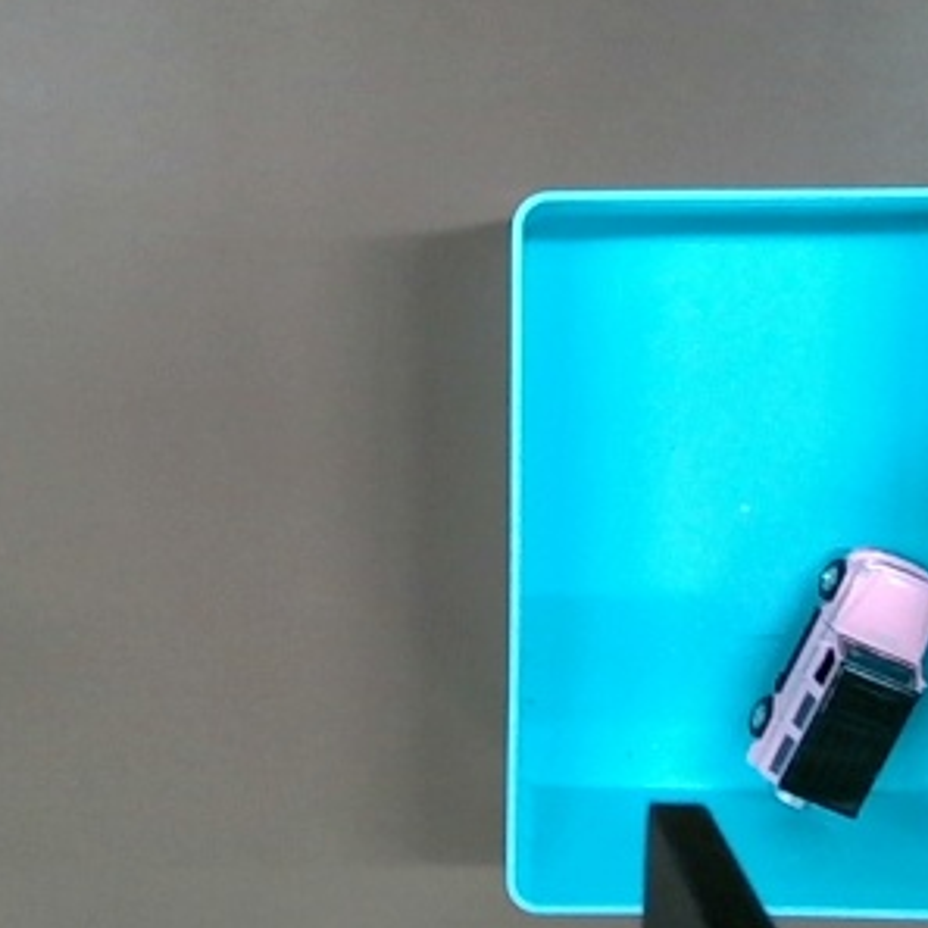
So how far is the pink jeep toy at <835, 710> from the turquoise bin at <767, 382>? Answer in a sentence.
The direct distance between the pink jeep toy at <835, 710> and the turquoise bin at <767, 382> works out to 16.2 cm.

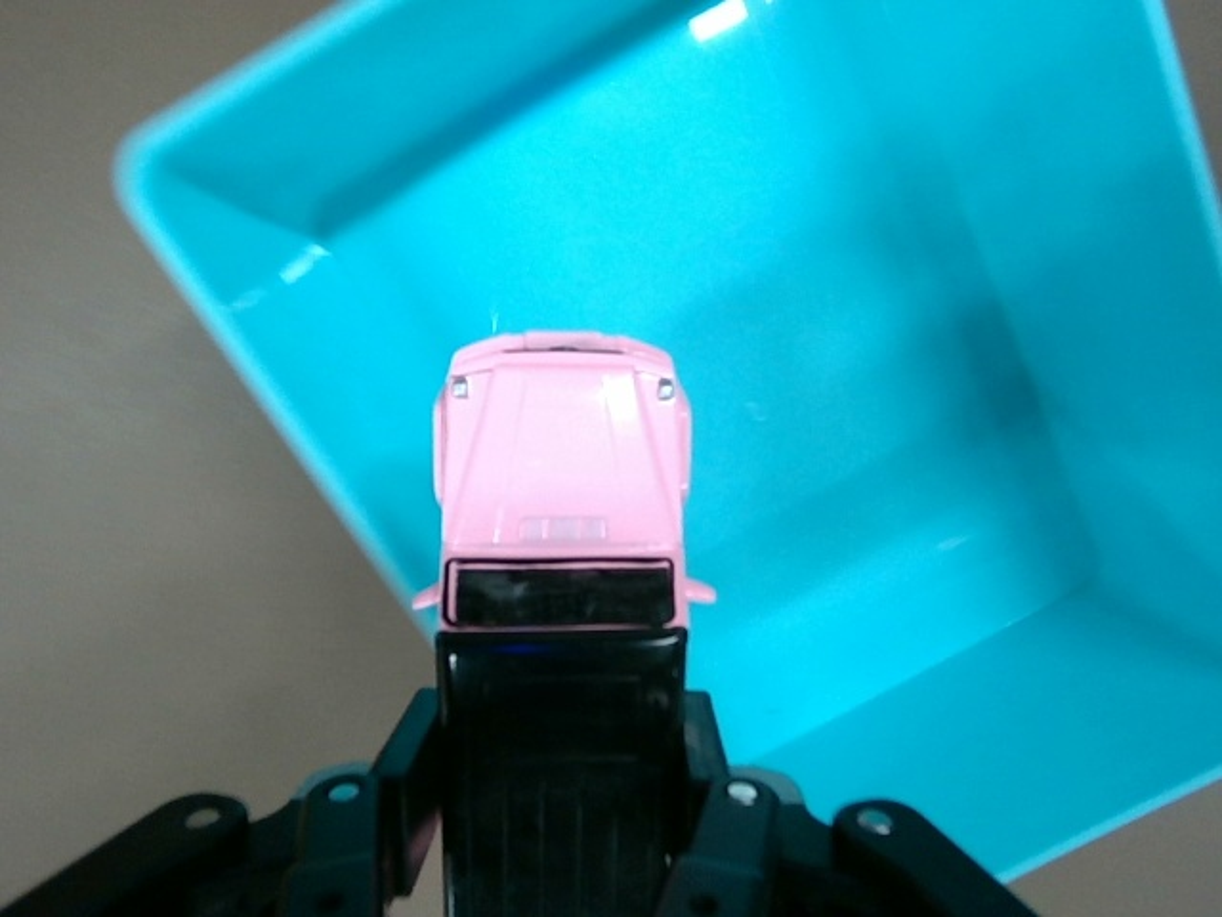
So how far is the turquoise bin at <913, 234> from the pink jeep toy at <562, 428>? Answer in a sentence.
The direct distance between the turquoise bin at <913, 234> and the pink jeep toy at <562, 428> works out to 19.6 cm.

